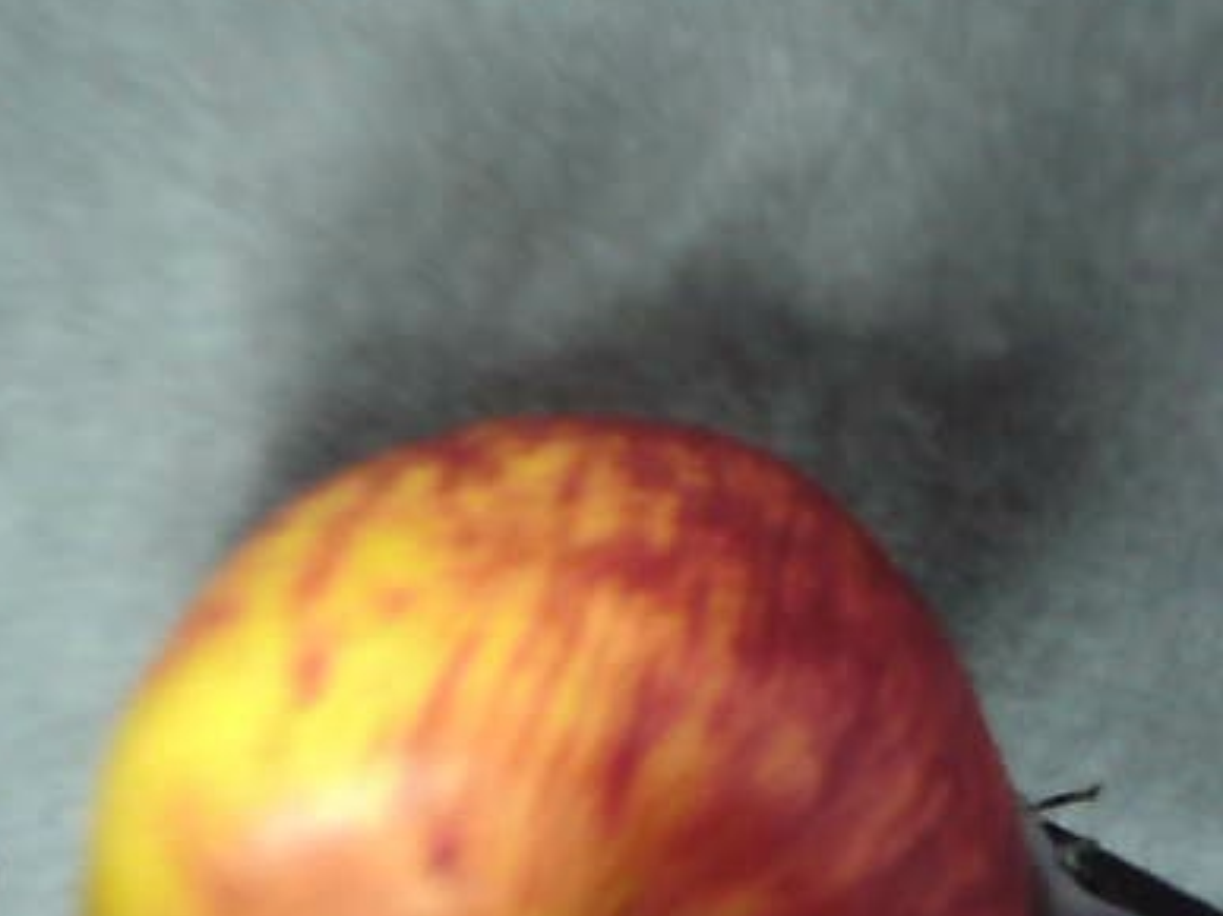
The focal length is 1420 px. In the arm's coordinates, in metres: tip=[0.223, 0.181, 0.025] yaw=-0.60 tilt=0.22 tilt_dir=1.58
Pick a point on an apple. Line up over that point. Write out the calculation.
Apple: pixel (630, 661)
Where the gripper would land: (491, 832)
Offset right in the image ~ 0.013 m
Offset up in the image ~ 0.026 m
Image right, in the arm's axes = (cos(yaw), sin(yaw)) = (cos(-0.60), sin(-0.60)) = (0.825, -0.565)
Image up, in the arm's axes = (-sin(yaw), cos(yaw)) = (0.565, 0.825)
Move = offset right * image right + offset up * image up = 0.013 * (0.825, -0.565) + 0.026 * (0.565, 0.825) = (0.025, 0.014) m
New position = tip + move = (0.223, 0.181) + (0.025, 0.014) = (0.248, 0.195) m
Distance to move = sqrt(0.025**2 + 0.014**2) = 0.029 m
Lined up to begin with (within 0.02 m)? 0.029 >= 0.02, so no
